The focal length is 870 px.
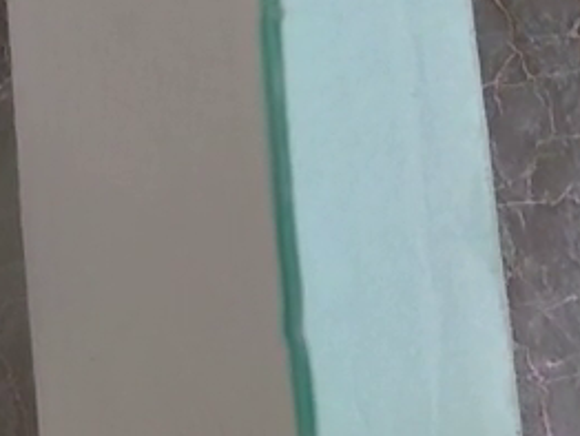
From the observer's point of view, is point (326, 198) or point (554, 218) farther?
point (554, 218)

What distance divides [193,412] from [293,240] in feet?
0.048

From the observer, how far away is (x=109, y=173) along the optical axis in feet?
0.221

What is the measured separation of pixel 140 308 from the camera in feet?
0.214

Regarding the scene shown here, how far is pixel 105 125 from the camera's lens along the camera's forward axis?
6.8cm

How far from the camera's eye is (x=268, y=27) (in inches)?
2.66

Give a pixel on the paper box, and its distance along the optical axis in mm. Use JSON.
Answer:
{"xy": [268, 273], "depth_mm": 63}

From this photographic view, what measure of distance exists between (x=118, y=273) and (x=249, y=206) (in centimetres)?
1.1

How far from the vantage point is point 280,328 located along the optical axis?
0.063 m

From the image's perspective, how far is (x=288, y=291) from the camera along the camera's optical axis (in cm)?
6.3

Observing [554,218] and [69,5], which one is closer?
[69,5]

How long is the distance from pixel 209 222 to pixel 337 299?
0.036ft

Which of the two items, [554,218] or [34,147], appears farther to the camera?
[554,218]

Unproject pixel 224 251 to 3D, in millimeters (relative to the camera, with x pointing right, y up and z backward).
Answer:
(-5, -3, -64)

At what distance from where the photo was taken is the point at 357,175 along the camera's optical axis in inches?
2.66

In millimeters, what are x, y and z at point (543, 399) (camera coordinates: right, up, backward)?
(51, -37, -172)

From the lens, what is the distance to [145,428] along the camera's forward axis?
0.210 ft

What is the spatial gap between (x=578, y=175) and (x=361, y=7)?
12.3 centimetres
